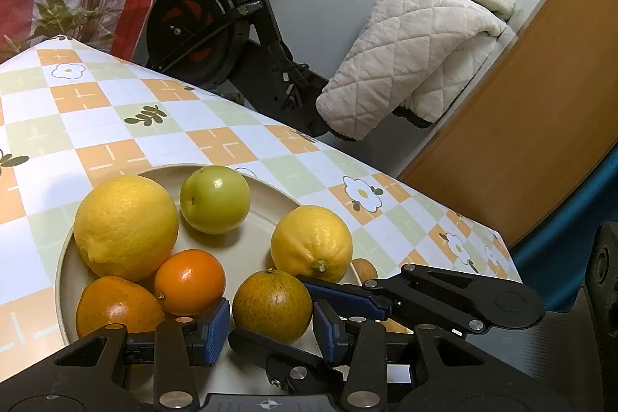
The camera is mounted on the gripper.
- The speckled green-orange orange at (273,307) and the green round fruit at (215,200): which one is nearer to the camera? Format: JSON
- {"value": "speckled green-orange orange"}
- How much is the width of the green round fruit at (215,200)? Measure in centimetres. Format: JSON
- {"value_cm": 4.6}
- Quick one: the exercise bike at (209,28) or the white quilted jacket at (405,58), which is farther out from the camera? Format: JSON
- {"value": "exercise bike"}
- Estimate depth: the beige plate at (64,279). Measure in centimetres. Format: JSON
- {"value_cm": 13.4}
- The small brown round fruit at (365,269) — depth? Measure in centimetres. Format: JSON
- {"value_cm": 24.2}
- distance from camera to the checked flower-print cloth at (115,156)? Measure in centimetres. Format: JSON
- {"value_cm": 22.9}
